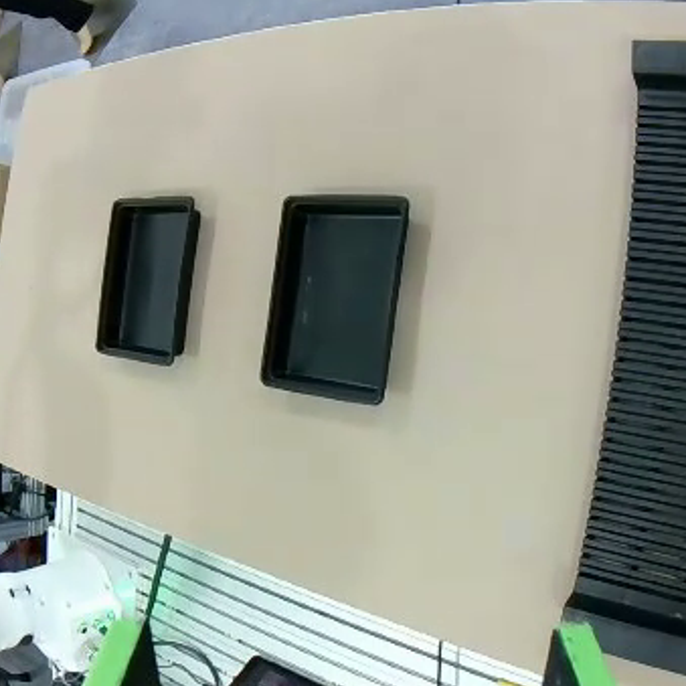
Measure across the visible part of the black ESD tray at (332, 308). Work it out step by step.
Physical size ≈ 19.1 cm
Opposite edges: (321, 396), (348, 197)
Size in the image = √((348 − 321)² + (396 − 197)²) = 201 px
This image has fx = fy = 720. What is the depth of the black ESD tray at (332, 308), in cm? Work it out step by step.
Distance = focal length × physical size / size in the image = 720 × 19.1 / 201 = 68.4 cm
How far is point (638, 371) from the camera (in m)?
0.526
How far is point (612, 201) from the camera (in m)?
0.545
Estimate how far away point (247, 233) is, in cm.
75.2
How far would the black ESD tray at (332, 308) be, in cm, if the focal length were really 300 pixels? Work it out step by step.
Distance = focal length × physical size / size in the image = 300 × 19.1 / 201 = 28.5 cm
